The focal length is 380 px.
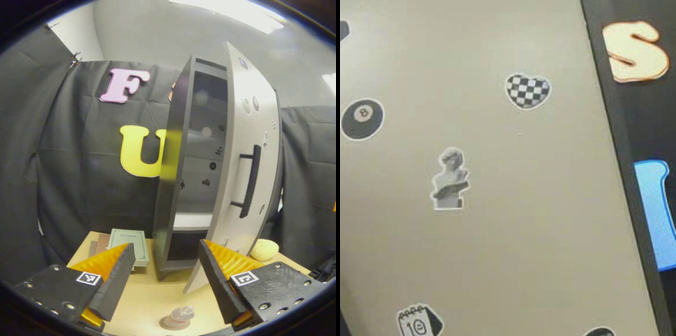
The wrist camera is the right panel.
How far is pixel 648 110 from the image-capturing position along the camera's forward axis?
744 mm

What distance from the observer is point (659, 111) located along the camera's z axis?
29.10 inches

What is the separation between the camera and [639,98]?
2.464 ft

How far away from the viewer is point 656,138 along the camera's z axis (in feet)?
2.405

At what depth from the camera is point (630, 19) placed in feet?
2.571
